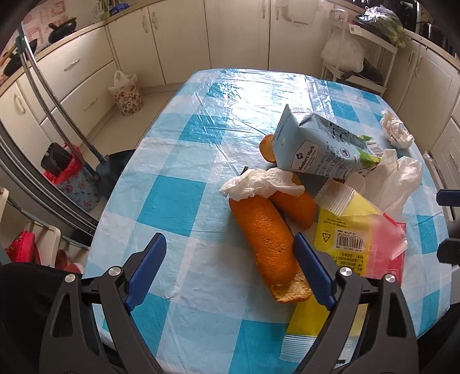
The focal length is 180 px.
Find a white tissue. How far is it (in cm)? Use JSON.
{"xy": [259, 184], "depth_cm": 12.4}
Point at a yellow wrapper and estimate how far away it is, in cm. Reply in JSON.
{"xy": [342, 239], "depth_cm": 11.0}
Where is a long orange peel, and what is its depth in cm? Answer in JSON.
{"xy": [266, 239], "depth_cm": 11.4}
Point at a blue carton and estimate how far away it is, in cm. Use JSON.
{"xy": [313, 147], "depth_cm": 11.7}
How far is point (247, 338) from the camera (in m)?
0.095
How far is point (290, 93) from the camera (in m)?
0.273
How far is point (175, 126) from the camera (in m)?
0.228
